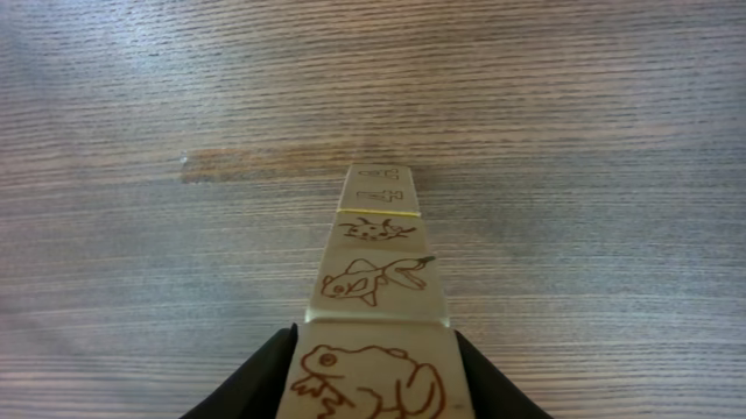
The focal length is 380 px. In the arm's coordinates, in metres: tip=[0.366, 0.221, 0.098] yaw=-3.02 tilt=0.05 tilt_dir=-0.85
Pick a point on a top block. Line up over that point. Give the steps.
Top block: pixel (379, 192)
Where the gripper would land: (377, 197)
Gap right in the picture ≈ 0.001 m
Gap up in the picture ≈ 0.018 m
Picture right, in the arm's axes = (cos(yaw), sin(yaw)) = (cos(-3.02), sin(-3.02)) = (-0.993, -0.121)
Picture up, in the arm's axes = (-sin(yaw), cos(yaw)) = (0.121, -0.993)
Move = gap right × picture right + gap up × picture up = 0.001 × (-0.993, -0.121) + 0.018 × (0.121, -0.993) = (0.001, -0.018) m
Target = tip + move = (0.366, 0.221) + (0.001, -0.018) = (0.367, 0.203) m
Length of the move = √(0.001² + (-0.018)²) = 0.018 m
Lined up already (within 0.02 m)? 0.018 < 0.02, so yes
